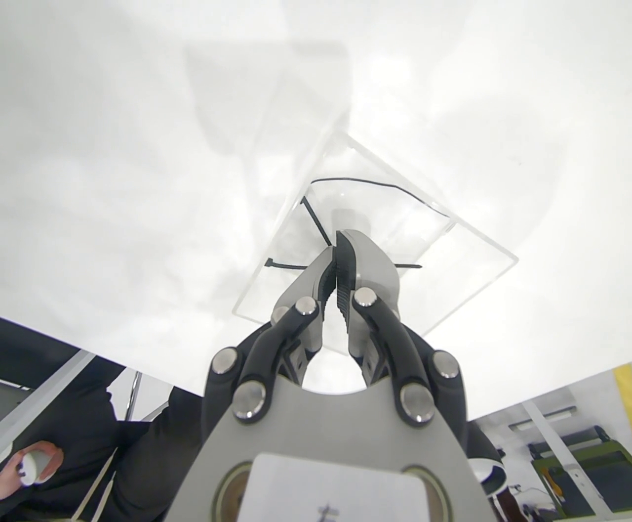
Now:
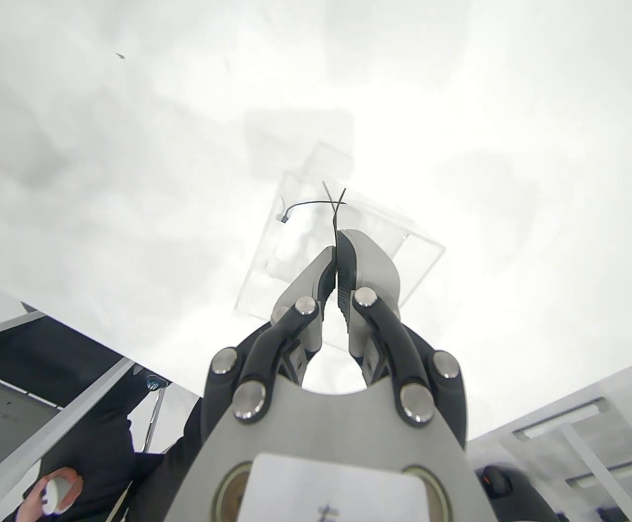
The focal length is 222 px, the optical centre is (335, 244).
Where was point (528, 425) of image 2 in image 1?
hidden
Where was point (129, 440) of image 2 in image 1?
[110, 410]
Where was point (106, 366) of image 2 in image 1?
hidden
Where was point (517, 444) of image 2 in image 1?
hidden
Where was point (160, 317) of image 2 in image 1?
[135, 314]
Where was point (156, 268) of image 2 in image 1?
[126, 259]
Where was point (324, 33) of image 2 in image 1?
out of view
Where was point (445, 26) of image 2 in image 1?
out of view
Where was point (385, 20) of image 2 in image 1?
out of view
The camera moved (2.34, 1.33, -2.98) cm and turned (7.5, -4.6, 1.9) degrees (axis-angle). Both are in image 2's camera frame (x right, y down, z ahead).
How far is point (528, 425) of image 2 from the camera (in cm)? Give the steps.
Match in image 1: hidden, so can't triangulate
Depth by eye ≈ 126.7 cm
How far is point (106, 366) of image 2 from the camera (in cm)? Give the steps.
Match in image 1: hidden, so can't triangulate
Depth by eye ≈ 50.5 cm
